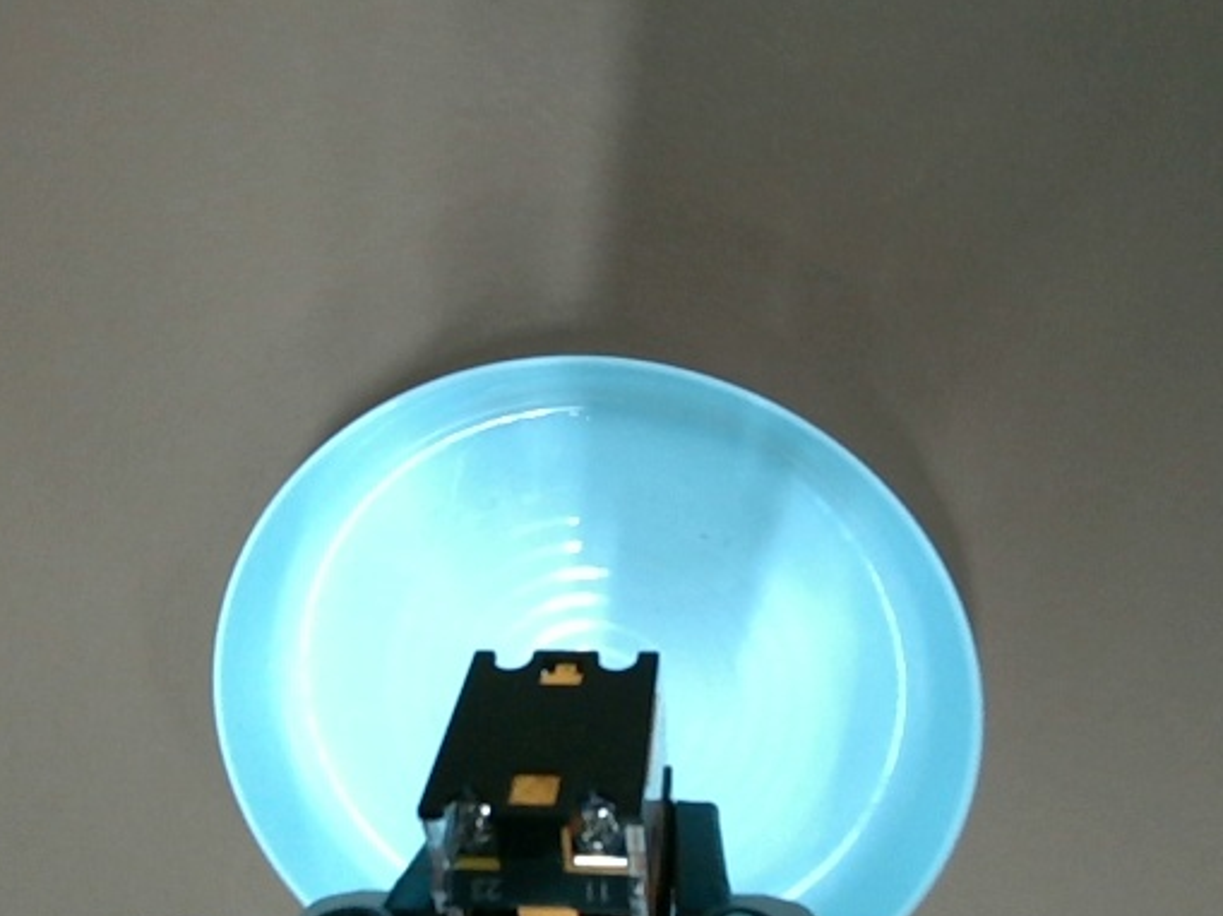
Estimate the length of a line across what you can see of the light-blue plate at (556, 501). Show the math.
Physical size ~ 17.8 cm
Opposite edges: (225, 605), (978, 682)
Size in pixels = sqrt((978 - 225)**2 + (682 - 605)**2) = 757 px
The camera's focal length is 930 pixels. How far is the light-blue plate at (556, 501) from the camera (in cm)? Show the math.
Depth = focal length * physical size / size in pixels = 930 * 17.8 / 757 = 21.9 cm
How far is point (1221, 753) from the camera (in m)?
0.234
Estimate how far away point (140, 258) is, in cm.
21.4
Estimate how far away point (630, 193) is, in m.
0.202
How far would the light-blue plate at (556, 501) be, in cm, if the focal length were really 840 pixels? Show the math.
Depth = focal length * physical size / size in pixels = 840 * 17.8 / 757 = 19.8 cm
